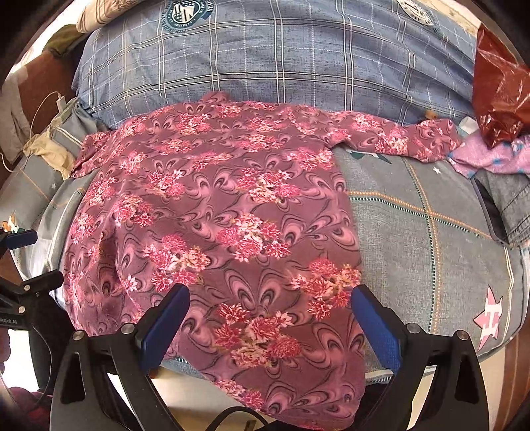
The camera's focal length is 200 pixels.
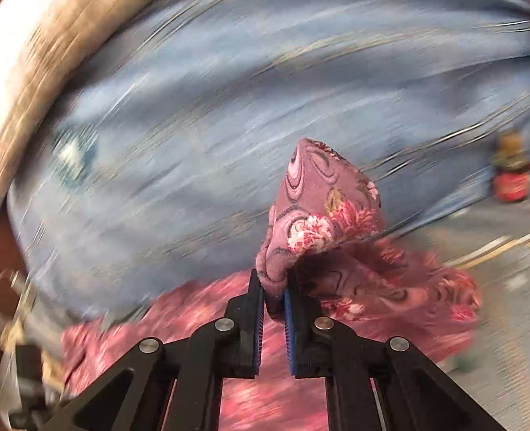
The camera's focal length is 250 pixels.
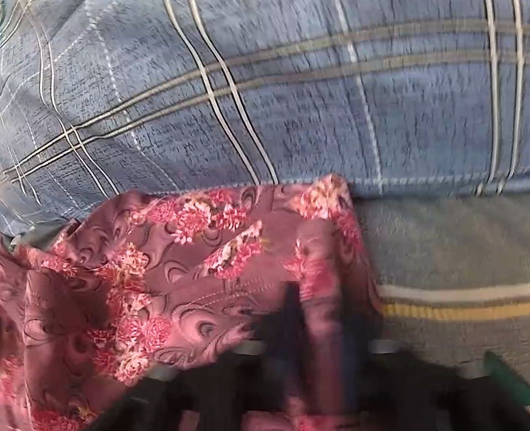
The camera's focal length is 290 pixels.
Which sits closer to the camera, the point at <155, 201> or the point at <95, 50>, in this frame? Should be the point at <95, 50>.
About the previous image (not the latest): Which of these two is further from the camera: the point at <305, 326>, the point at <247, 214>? The point at <247, 214> sits farther back.
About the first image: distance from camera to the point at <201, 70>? I'd estimate 14.4in.
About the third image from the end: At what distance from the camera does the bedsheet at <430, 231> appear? Its depth is about 8.1in.
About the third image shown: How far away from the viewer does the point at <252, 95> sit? Approximately 6.1in.
